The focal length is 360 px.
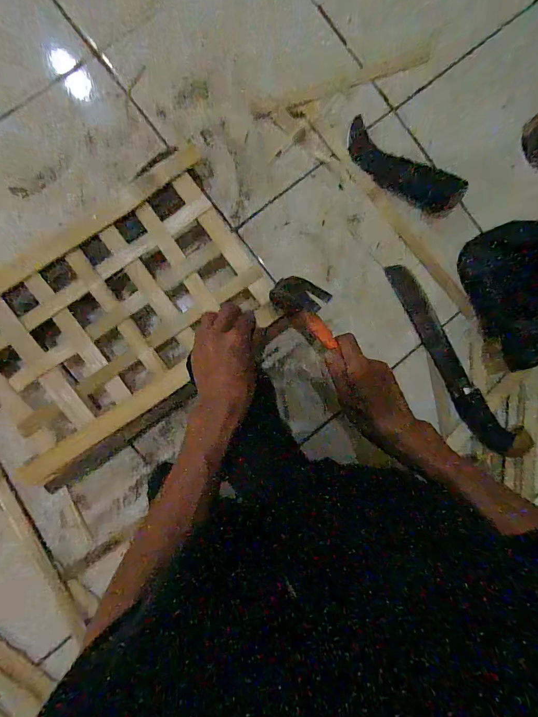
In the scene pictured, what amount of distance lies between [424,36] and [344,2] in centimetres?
12.6

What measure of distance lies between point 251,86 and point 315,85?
0.308 feet

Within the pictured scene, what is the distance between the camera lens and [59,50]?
472 mm

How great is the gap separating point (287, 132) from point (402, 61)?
0.20 m

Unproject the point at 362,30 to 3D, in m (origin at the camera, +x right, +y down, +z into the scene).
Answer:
(0.135, -0.476, 0.514)

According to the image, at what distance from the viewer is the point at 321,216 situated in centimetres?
51.2

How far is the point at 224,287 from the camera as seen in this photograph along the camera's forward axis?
0.45 metres

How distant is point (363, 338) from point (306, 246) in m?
0.16

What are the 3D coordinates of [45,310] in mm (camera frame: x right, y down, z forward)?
(-267, -58, 425)

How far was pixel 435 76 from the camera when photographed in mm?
530

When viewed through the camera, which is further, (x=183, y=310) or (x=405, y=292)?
(x=405, y=292)

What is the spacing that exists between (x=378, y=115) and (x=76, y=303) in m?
0.49

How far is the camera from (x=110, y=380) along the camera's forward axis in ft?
1.43

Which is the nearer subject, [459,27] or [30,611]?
[30,611]

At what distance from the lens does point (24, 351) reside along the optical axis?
1.389ft

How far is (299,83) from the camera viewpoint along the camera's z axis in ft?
1.66

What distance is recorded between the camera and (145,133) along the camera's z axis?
19.08 inches

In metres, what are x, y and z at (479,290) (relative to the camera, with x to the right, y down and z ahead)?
(0.313, -0.101, 0.528)

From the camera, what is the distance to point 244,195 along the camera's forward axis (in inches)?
19.65

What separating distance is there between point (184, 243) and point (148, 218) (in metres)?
0.05
